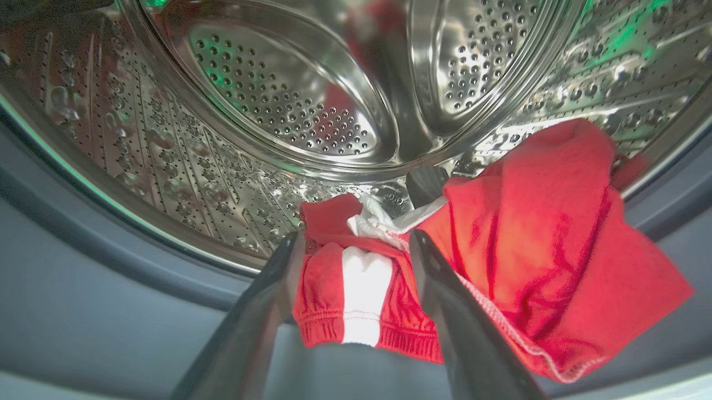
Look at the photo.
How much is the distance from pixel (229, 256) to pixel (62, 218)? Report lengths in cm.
Looks like 9.2 cm.
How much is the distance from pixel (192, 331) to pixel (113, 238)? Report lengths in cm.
Looks like 6.5 cm.
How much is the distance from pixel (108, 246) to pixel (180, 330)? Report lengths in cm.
Looks like 5.7 cm.
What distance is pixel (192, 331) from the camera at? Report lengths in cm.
It's roughly 14.5 cm from the lens.
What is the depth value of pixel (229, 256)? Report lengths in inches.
That's 7.5 in.
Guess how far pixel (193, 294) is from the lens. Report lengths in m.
It's roughly 0.158 m from the lens.
